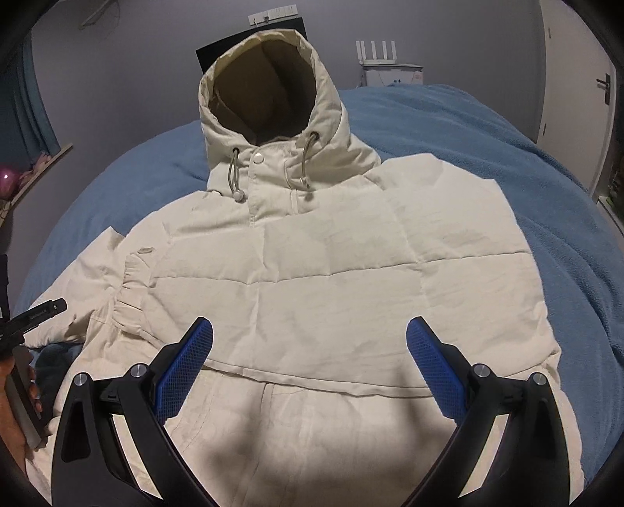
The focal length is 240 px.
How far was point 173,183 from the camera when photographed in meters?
0.442

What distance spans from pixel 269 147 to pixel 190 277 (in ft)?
0.657

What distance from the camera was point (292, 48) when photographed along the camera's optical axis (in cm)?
26.7

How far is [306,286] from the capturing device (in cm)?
19.9

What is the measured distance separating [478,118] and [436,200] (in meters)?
0.354

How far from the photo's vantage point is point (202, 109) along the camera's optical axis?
306mm

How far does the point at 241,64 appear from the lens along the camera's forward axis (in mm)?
298

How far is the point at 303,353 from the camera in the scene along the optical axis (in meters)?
0.168

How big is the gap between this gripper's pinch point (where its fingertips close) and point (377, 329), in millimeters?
61

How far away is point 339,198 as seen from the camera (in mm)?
276

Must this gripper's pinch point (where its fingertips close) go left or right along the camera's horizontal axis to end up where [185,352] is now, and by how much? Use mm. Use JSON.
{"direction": "left", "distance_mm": 50}

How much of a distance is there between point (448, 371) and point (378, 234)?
6.06 inches

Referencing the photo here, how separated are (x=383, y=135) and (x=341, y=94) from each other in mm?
401

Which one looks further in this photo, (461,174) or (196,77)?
(196,77)

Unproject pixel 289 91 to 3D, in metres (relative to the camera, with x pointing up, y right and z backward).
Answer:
(0.292, -0.039, -0.360)

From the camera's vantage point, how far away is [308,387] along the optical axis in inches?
6.27

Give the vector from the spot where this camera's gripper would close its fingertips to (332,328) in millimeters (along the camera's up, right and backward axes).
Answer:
(-19, 15, -43)

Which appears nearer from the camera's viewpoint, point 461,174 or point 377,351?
point 377,351

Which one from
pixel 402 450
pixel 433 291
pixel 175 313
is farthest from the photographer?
pixel 175 313

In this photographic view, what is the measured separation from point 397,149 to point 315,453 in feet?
1.340

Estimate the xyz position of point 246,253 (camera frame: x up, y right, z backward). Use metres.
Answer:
(0.001, -0.068, -0.246)

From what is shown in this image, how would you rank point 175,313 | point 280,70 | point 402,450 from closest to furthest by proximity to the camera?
point 402,450 → point 175,313 → point 280,70

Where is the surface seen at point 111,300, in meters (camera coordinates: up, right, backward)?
(-0.063, -0.267, -0.233)

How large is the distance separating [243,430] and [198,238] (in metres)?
0.219

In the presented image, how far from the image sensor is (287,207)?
293mm

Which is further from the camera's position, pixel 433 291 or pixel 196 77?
pixel 196 77

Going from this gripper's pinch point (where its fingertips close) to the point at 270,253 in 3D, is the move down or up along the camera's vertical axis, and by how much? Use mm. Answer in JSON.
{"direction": "up", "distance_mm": 37}
